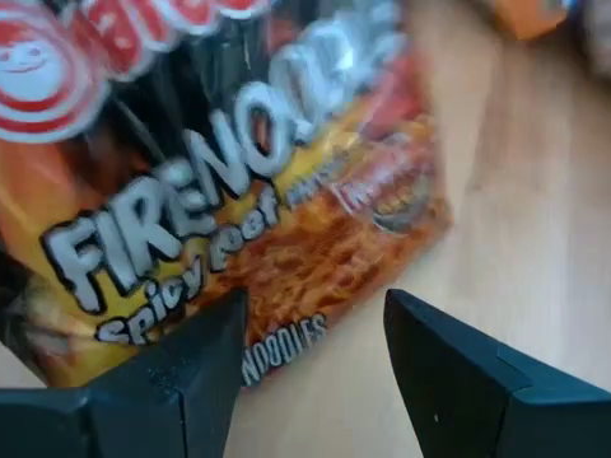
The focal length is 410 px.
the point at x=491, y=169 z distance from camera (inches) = 6.7
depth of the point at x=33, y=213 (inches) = 2.8
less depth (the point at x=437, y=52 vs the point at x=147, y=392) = point at x=147, y=392
